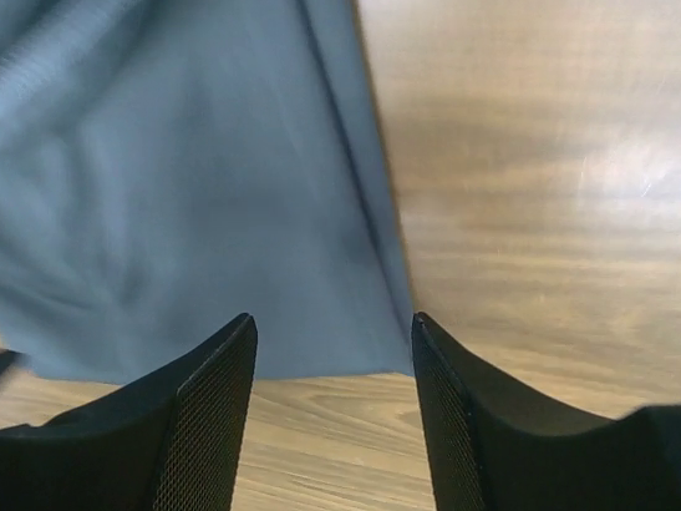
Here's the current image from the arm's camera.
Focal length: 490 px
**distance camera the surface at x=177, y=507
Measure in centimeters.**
8.3 cm.

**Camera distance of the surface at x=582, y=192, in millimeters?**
158 mm.

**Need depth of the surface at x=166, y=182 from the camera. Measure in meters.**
0.206 m.

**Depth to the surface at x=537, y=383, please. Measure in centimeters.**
20.0 cm.

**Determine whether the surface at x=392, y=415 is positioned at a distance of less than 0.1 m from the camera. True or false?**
False.

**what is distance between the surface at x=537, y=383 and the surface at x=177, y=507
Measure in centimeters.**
16.1 cm.

